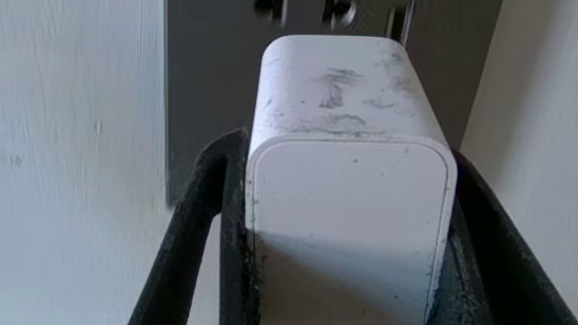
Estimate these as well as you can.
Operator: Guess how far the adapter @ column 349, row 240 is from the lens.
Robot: ~9.8 cm
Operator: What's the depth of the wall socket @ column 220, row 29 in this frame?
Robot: ~19.0 cm
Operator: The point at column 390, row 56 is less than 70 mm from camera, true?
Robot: no
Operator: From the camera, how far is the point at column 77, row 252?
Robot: ~23.8 cm
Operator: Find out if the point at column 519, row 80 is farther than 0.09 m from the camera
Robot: yes
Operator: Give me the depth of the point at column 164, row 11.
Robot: ~18.8 cm
